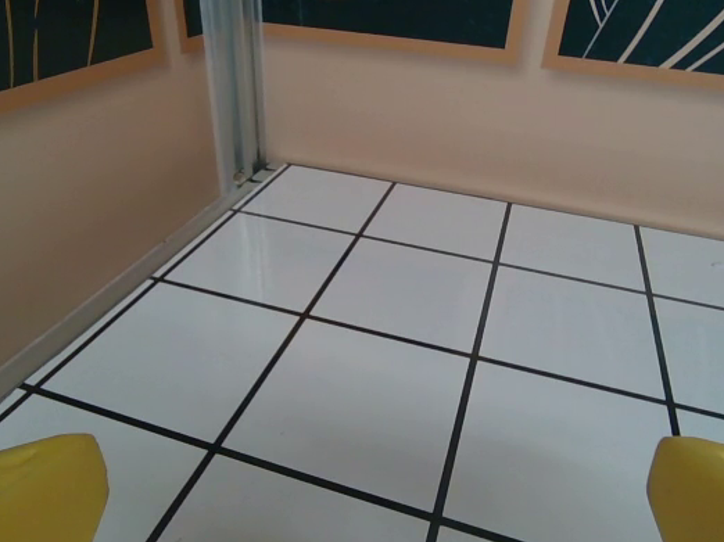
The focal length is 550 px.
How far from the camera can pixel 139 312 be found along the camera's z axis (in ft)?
1.046

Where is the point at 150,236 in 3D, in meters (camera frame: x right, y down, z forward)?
(-0.167, -0.027, 0.434)

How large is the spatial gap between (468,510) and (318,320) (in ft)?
0.450

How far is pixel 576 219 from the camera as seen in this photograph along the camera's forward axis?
435 millimetres

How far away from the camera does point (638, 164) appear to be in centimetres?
45.0

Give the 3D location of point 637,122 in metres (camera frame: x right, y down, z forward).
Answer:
(0.222, -0.120, 0.435)

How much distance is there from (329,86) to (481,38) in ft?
0.470

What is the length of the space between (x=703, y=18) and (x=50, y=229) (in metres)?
0.471

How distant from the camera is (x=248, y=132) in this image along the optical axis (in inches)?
20.92

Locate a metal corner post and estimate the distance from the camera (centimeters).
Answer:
(236, 53), 48.8 centimeters

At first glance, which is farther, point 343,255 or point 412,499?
point 343,255

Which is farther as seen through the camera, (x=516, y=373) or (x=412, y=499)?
(x=516, y=373)

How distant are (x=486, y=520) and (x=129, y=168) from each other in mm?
342

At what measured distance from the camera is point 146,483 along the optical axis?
226mm

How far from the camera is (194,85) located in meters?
0.472

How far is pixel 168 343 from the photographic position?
29.8cm

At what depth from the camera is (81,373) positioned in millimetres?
277

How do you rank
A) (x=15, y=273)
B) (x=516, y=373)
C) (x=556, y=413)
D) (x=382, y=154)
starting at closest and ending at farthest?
(x=556, y=413)
(x=516, y=373)
(x=15, y=273)
(x=382, y=154)
